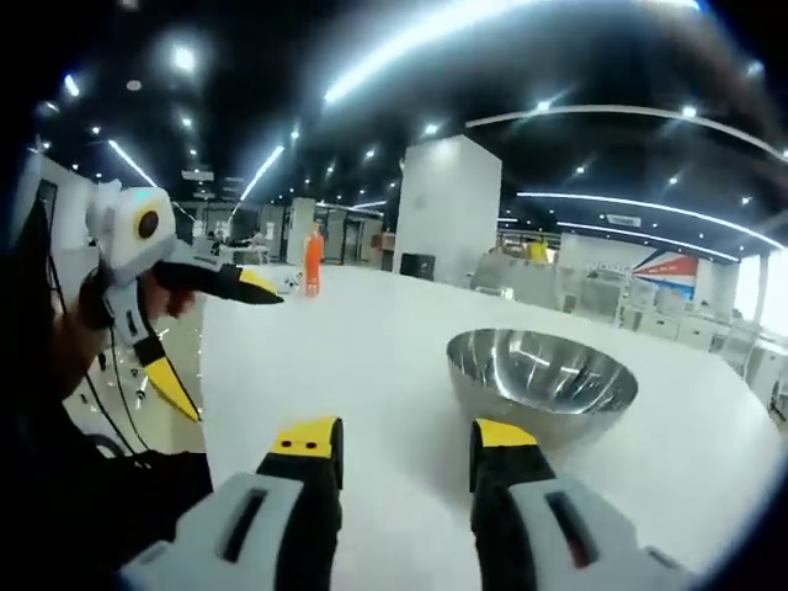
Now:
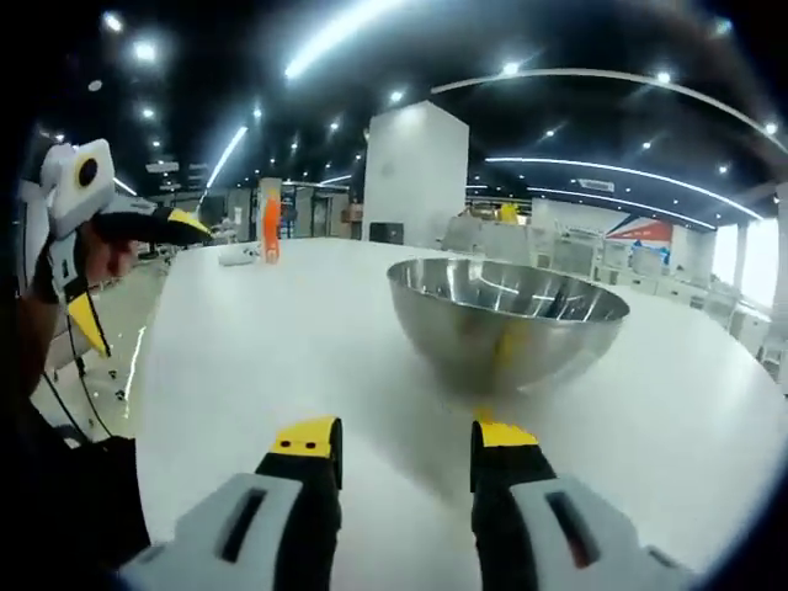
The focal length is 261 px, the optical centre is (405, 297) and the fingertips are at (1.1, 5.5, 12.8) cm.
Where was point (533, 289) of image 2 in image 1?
[563, 361]
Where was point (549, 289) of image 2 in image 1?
[577, 362]
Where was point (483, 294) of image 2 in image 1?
[520, 367]
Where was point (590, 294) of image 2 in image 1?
[610, 371]
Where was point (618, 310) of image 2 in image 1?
[630, 392]
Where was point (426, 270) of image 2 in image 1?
[476, 342]
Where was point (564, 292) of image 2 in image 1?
[589, 366]
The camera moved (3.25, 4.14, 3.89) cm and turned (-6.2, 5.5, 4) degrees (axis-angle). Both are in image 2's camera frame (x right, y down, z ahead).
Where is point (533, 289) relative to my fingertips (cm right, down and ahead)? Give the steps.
Same point in image 1: (563, 361)
Lens distortion: too large to triangulate
Depth: about 23.5 cm
Right of the camera: about 12.6 cm
Down from the camera: about -0.7 cm
Offset = (right, down, depth) - fingertips = (12.6, -0.7, 23.5) - (1.1, 5.5, 12.8) = (11.5, -6.2, 10.7) cm
Between the fingers? no
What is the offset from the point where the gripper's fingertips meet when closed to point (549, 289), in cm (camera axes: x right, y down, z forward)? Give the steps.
Same point in image 1: (577, 362)
Lens distortion: too large to triangulate
Depth: about 22.5 cm
Right of the camera: about 13.9 cm
Down from the camera: about -0.7 cm
Offset = (right, down, depth) - fingertips = (13.9, -0.7, 22.5) - (1.1, 5.5, 12.8) = (12.8, -6.2, 9.7) cm
Between the fingers? no
